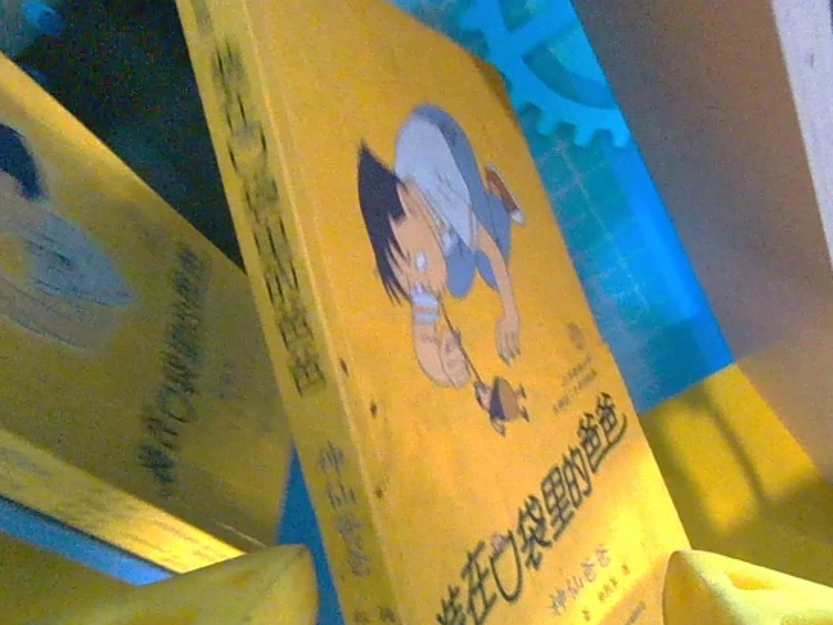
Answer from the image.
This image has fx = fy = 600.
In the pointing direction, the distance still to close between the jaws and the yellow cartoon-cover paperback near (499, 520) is 4.1 cm.
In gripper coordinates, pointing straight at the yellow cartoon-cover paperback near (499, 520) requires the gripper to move down.
